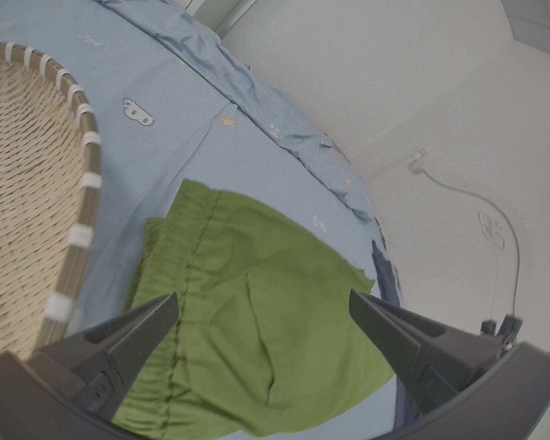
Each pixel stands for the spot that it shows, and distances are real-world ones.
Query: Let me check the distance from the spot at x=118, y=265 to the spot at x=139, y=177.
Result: 9.1 cm.
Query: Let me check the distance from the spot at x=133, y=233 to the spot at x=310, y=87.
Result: 155.2 cm.
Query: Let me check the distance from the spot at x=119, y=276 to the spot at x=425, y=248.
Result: 116.2 cm.
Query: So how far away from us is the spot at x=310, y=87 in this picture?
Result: 122.4 cm.
